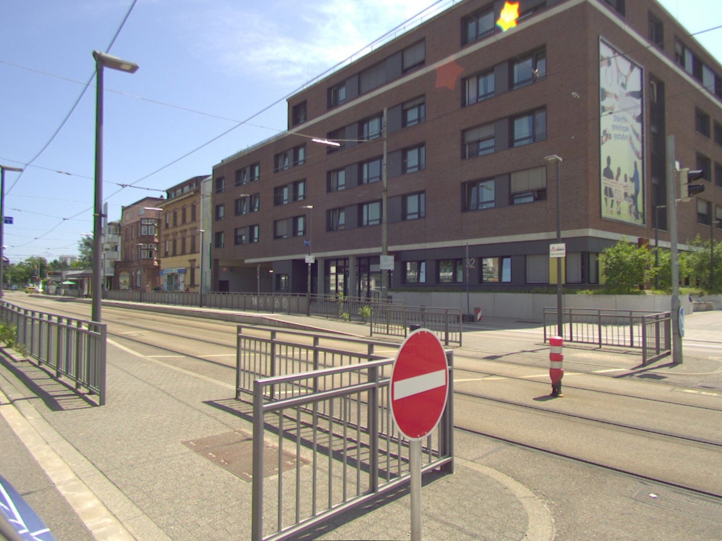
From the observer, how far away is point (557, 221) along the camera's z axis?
2112cm

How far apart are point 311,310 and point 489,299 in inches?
358

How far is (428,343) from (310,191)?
25.7 m

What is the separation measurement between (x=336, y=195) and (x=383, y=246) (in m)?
6.32

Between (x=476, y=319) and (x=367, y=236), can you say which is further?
(x=367, y=236)

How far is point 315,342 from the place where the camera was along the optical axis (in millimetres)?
12858

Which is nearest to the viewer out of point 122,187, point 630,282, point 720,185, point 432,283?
point 122,187

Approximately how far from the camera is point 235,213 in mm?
45906

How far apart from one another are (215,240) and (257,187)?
10.1 meters

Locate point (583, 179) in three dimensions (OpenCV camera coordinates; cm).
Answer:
(1004, -402, 2035)

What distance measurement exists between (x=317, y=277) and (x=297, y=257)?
2.70 meters

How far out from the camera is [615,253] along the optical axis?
1981cm

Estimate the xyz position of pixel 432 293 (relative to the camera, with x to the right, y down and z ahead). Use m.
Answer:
(4.00, 1.23, 25.23)

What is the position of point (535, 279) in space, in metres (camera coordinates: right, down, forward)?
(8.58, 0.41, 22.09)

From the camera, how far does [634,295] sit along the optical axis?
1893 centimetres

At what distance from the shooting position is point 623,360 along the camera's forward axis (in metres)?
9.30

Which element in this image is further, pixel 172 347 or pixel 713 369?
pixel 172 347

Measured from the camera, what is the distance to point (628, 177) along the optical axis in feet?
75.0

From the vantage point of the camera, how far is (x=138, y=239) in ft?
230

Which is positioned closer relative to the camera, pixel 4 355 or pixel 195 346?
pixel 4 355

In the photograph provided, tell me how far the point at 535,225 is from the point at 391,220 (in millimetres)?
9902

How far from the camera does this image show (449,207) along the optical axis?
1019 inches

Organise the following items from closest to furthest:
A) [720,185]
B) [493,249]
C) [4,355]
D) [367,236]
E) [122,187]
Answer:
[4,355] < [122,187] < [493,249] < [367,236] < [720,185]
